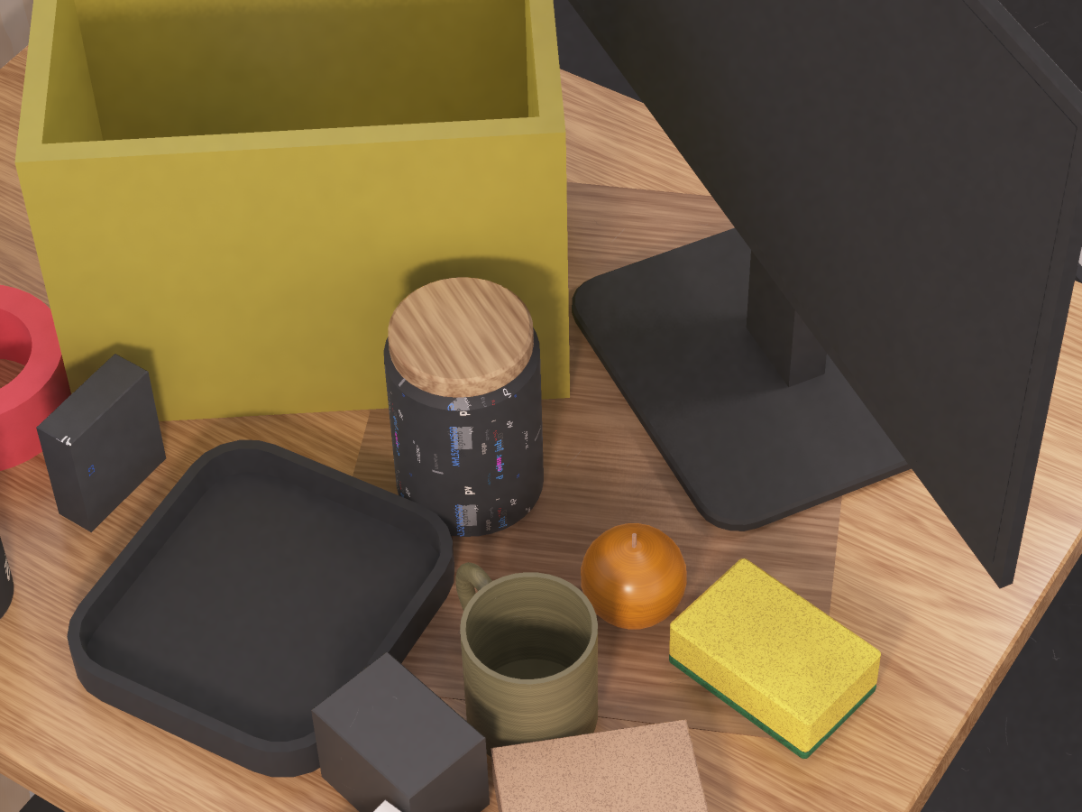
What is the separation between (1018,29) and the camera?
109.9 centimetres

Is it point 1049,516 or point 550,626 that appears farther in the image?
point 1049,516

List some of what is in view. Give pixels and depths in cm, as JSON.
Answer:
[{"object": "tray", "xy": [259, 602], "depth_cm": 142.6}, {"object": "box", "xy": [399, 744], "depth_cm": 128.7}]

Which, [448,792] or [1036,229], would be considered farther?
[448,792]

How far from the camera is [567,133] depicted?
1685mm

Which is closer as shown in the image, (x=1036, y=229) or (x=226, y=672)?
(x=1036, y=229)

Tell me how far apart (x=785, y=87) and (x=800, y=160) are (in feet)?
0.135

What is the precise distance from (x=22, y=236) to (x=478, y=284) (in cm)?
38.2

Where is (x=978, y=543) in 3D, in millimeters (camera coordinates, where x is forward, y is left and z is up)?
(1309, -230, -72)

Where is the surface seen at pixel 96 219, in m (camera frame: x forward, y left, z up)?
(1.390, 0.248, 0.104)

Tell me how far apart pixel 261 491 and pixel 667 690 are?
0.276 meters

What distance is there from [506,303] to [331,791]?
0.935ft

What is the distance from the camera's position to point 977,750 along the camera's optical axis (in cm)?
236.4

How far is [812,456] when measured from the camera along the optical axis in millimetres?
1480

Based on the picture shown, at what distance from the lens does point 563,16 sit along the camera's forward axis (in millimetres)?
3075

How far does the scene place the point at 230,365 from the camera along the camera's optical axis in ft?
4.881

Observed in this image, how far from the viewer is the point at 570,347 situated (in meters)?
1.555

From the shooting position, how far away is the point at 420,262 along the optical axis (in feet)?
4.696
